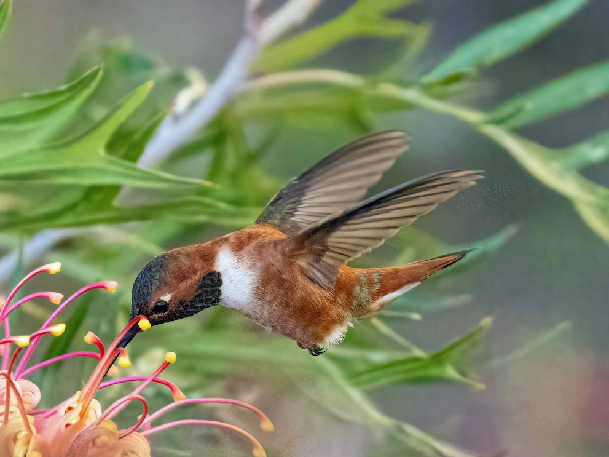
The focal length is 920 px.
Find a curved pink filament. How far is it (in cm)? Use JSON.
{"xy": [208, 401], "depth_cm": 21.0}
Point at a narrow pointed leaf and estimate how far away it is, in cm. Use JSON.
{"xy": [126, 214], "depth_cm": 22.2}
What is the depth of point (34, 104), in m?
0.221
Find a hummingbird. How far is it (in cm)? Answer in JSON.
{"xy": [306, 251], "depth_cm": 18.6}
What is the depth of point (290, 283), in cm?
19.0
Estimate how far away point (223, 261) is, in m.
0.194
